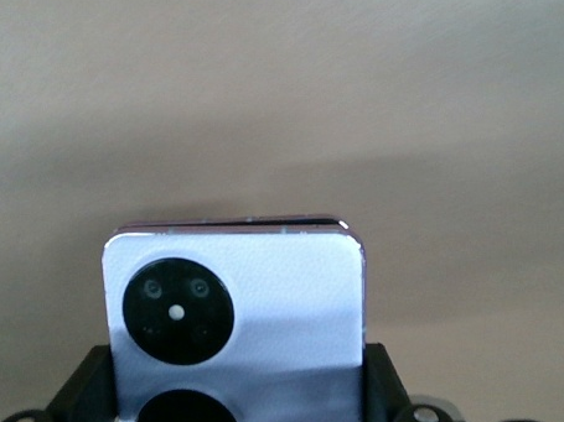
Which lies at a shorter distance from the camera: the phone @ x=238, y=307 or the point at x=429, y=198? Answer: the phone @ x=238, y=307
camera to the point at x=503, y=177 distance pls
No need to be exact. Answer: ~23 centimeters
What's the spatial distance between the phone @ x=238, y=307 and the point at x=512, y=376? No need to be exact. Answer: ~21 centimeters
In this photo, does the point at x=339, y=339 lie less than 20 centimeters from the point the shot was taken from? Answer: yep
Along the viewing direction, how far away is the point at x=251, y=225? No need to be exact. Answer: ~13 centimeters
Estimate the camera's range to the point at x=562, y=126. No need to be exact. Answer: ~23 centimeters
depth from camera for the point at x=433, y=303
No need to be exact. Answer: ~25 centimeters
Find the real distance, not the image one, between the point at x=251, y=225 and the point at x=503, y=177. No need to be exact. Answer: ~16 centimeters
